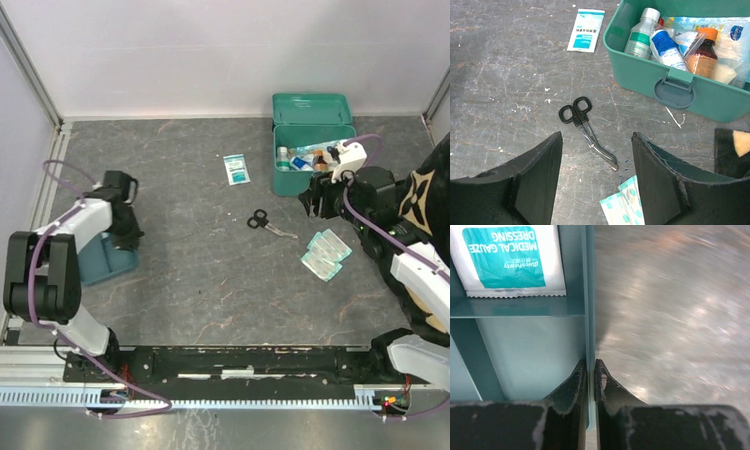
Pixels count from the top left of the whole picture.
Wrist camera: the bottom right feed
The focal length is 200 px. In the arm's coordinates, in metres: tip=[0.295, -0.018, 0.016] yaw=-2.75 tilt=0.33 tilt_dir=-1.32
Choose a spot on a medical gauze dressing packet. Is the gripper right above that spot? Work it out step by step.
Medical gauze dressing packet: pixel (504, 260)
Going straight down, the gripper lands at: (590, 355)
Error right in the picture: about -0.048 m
Error up in the picture: about 0.073 m
Picture right, in the arm's axes = (cos(yaw), sin(yaw)) = (cos(-2.75), sin(-2.75)) = (-0.924, -0.382)
Picture up, in the arm's axes = (-sin(yaw), cos(yaw)) = (0.382, -0.924)
Move = error right * picture right + error up * picture up = -0.048 * (-0.924, -0.382) + 0.073 * (0.382, -0.924) = (0.072, -0.049) m
Target = tip + move = (0.295, -0.018) + (0.072, -0.049) = (0.367, -0.067) m
Length of the move = sqrt(0.072^2 + (-0.049)^2) = 0.087 m
Lined up (within 0.02 m)? 0.087 >= 0.02, so no
